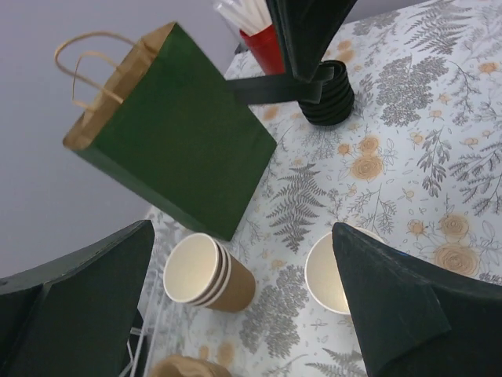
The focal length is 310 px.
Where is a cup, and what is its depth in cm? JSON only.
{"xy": [323, 280], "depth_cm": 33.7}
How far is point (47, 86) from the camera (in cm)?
56.8
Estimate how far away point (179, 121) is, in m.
0.421
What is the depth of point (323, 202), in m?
0.463
